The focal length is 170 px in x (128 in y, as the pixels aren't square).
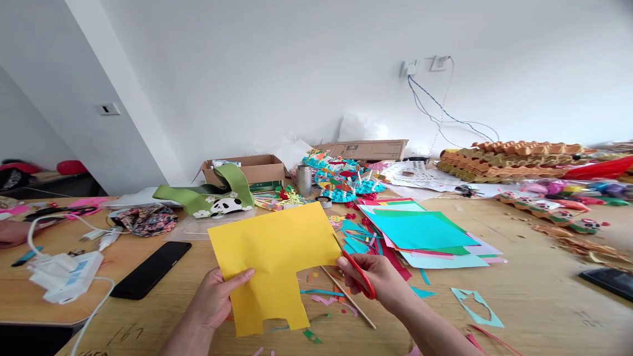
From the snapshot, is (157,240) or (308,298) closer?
(308,298)

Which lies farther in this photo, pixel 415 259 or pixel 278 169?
pixel 278 169

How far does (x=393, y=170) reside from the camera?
3.428 ft

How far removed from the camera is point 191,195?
44.5 cm

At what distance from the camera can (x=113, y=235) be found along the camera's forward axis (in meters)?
0.426

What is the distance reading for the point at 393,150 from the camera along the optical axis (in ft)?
3.118

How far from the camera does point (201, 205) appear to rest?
0.497 meters

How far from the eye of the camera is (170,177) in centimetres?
109.1

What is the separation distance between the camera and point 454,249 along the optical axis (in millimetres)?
465

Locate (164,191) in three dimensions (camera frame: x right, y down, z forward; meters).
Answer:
(-0.431, 0.049, 0.425)

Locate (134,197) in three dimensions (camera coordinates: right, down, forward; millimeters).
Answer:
(-770, 109, 611)

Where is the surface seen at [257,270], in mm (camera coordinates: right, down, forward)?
(-99, 206, 269)

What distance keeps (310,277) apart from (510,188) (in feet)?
3.315

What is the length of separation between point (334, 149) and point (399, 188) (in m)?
0.463

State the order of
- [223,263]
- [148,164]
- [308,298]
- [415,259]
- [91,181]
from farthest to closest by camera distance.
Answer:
[91,181], [148,164], [415,259], [308,298], [223,263]

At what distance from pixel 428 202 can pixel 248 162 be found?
2.664 feet

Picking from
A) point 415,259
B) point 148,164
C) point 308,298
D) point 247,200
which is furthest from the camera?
point 148,164

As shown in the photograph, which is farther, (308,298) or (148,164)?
(148,164)

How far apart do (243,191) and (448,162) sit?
1.093 meters

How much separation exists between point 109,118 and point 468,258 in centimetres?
170.2

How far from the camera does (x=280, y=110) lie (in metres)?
1.268

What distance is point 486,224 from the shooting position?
614 mm

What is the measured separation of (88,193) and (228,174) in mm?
1767
